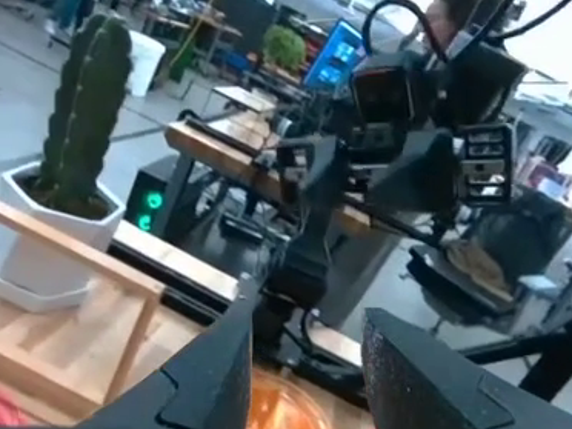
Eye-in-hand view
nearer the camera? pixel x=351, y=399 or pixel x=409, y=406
Pixel x=409, y=406
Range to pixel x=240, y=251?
2.84 metres
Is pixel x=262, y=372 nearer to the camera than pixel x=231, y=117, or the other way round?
Pixel x=262, y=372
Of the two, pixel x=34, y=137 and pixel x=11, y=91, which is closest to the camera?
Pixel x=34, y=137
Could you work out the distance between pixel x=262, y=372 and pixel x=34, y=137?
3.32 metres
